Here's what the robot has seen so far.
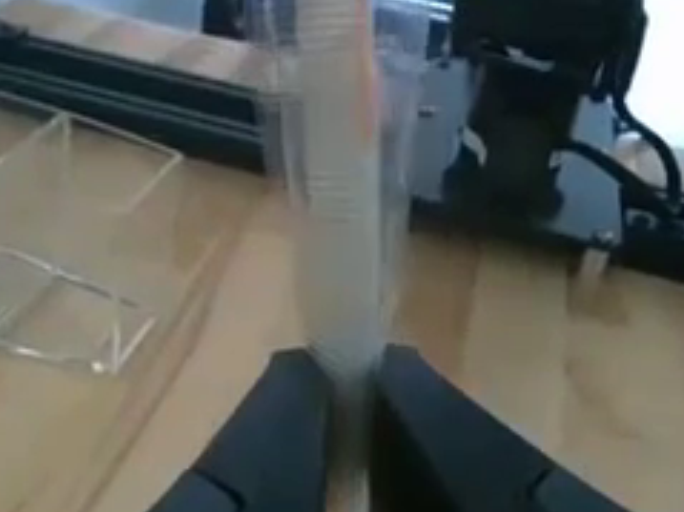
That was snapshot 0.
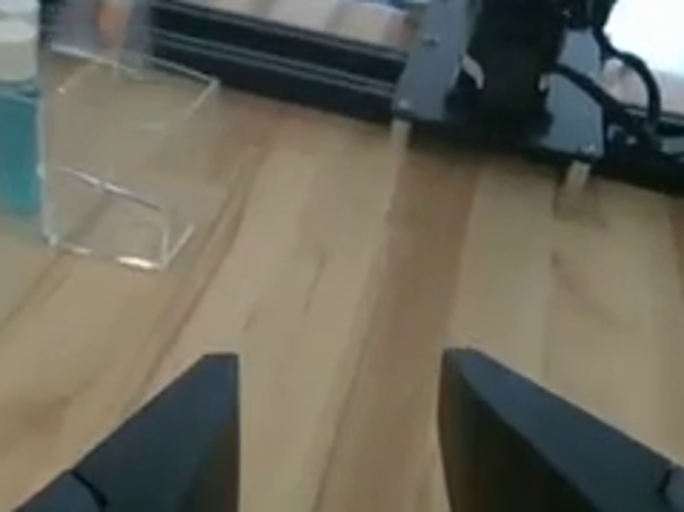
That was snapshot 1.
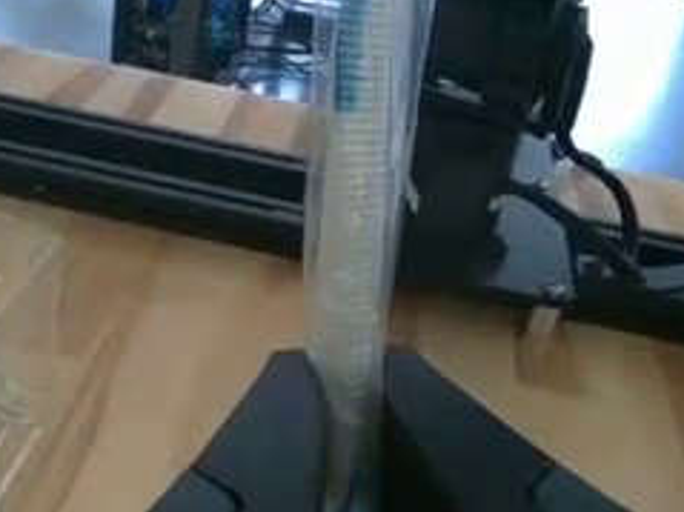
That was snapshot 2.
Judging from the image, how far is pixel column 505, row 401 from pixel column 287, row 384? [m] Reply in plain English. The vector from pixel column 505, row 401 to pixel column 287, row 384 has a length of 0.309 m.
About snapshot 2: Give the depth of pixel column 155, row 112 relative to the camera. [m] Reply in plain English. Seen from the camera, pixel column 155, row 112 lies at a depth of 0.552 m.
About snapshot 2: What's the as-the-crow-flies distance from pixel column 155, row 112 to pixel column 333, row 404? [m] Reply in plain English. distance from pixel column 155, row 112 to pixel column 333, row 404 is roughly 0.483 m
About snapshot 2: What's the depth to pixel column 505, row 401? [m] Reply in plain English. The estimated depth of pixel column 505, row 401 from the camera is 0.391 m.
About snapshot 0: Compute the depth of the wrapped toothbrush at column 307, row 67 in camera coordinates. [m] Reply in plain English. Looking through the camera, the wrapped toothbrush at column 307, row 67 is about 0.103 m away.
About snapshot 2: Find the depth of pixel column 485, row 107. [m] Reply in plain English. Measured from the camera, pixel column 485, row 107 is 0.413 m away.
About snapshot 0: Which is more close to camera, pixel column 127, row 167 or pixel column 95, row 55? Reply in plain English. Comparing how far pixel column 127, row 167 and pixel column 95, row 55 are from the camera, the nearer is pixel column 127, row 167.
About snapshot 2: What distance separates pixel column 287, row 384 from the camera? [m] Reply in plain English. The photo places pixel column 287, row 384 at a depth of 0.094 m.
